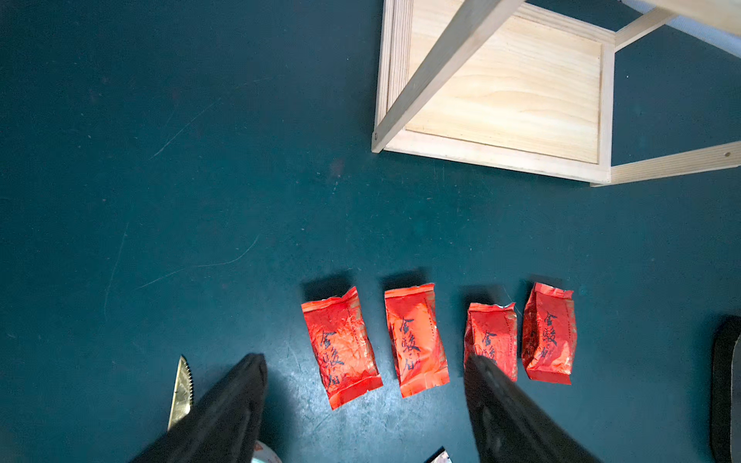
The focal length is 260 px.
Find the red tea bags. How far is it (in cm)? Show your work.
Location: (417, 340)
Endpoints: (391, 344), (439, 336)
Span in pixels = √((439 − 391)² + (344 − 336)²) = 49 px
Real span ≈ 5.0 cm
Distance from the camera = focal length × real span / span in pixels = 260 × 5.0 / 49 = 26.5 cm
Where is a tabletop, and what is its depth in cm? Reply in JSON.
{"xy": [200, 200], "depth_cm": 24.1}
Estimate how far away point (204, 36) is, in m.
0.246
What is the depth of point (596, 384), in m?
0.335
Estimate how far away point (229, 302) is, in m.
0.244
